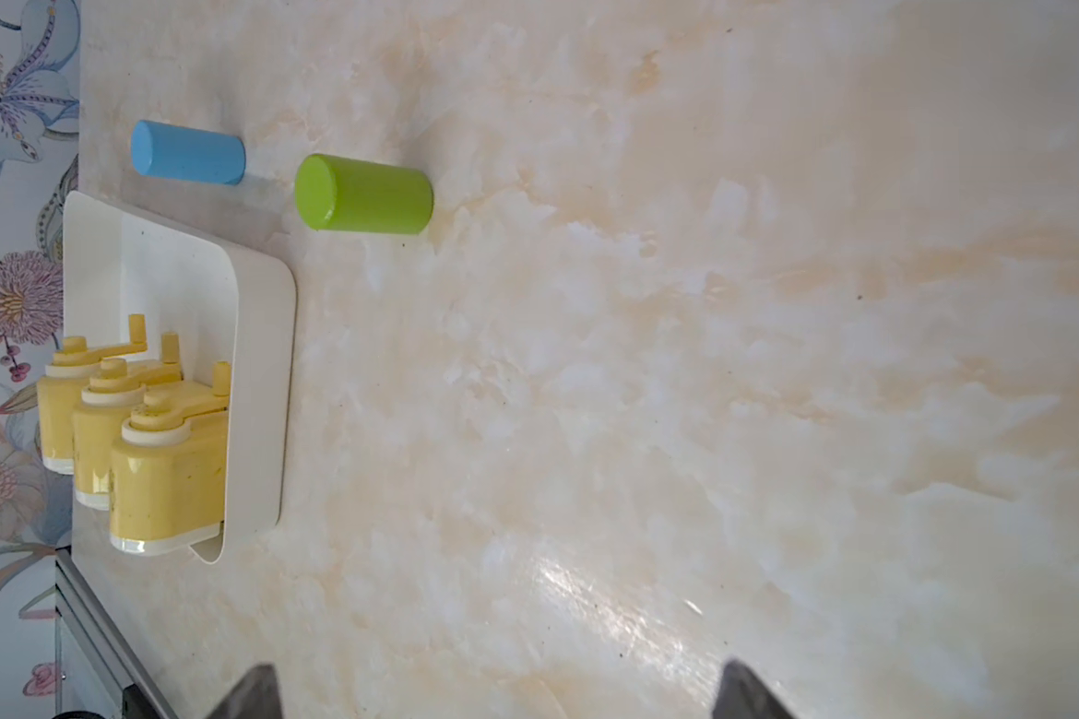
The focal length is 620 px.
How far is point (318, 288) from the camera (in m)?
0.36
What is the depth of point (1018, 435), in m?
0.17
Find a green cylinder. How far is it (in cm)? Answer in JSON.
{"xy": [365, 197], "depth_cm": 26.4}
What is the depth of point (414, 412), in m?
0.32
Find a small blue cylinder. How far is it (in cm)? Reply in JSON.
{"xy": [175, 151], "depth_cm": 35.9}
